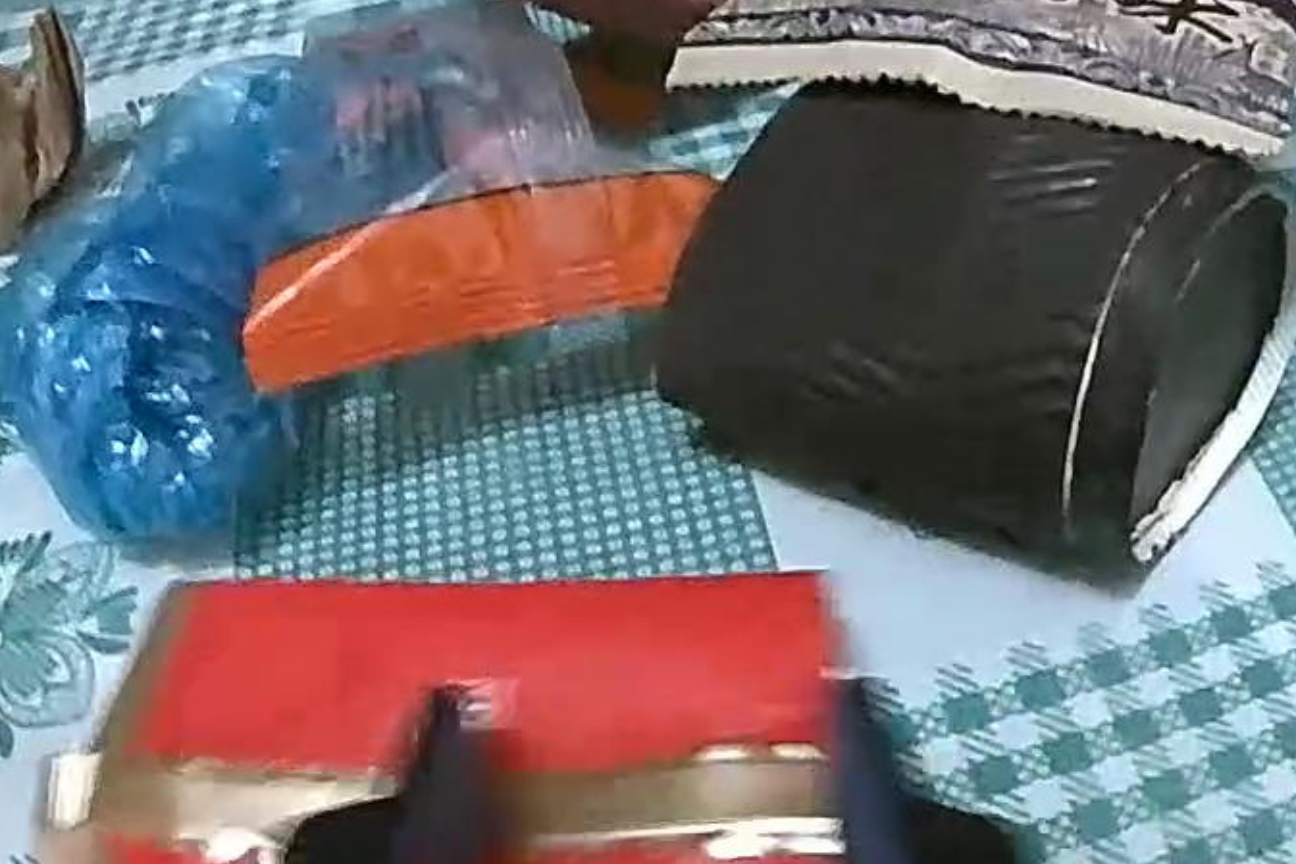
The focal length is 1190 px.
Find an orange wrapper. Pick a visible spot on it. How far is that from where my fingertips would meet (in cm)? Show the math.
Where the fingertips would meet: pixel (642, 737), depth ≈ 13.1 cm
Orange wrapper: pixel (455, 283), depth ≈ 16.5 cm
Forward = object depth − fingertip depth = 16.5 − 13.1 = 3.4 cm
Right of the fingertips ≈ -2.6 cm
Down from the fingertips ≈ -5.5 cm
Straight-line distance = √(forward² + right² + down²) = √(3.4² + (-2.6)² + (-5.5)²) = 7.0 cm
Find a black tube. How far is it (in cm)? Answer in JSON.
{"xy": [954, 333], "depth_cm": 14.3}
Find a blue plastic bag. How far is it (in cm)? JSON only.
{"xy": [156, 333], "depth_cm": 16.1}
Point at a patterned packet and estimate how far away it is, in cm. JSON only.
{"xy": [1013, 25], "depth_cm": 15.8}
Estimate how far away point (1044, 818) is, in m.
0.13
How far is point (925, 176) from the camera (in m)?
0.15
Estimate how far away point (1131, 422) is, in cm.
13.2
